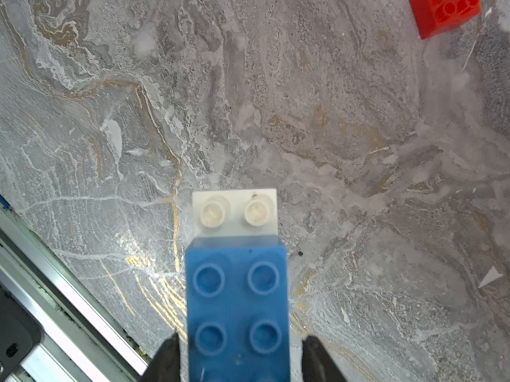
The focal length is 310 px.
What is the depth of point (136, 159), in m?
0.23
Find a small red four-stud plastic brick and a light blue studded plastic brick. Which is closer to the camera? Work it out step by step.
Small red four-stud plastic brick: at (444, 0), depth ≈ 21.2 cm
Light blue studded plastic brick: at (234, 268), depth ≈ 8.7 cm
Comparison: 8.7 < 21.2
Closer: light blue studded plastic brick
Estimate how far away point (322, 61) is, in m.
0.23
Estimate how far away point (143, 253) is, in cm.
22.9
